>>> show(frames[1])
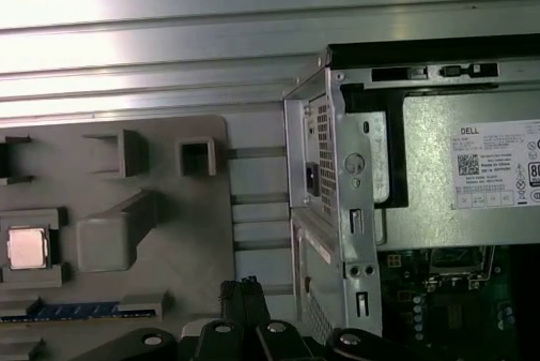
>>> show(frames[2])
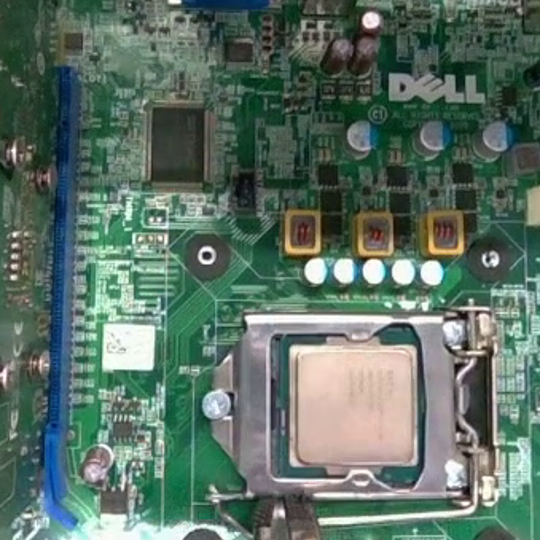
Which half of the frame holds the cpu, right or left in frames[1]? left
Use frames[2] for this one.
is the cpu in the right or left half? right
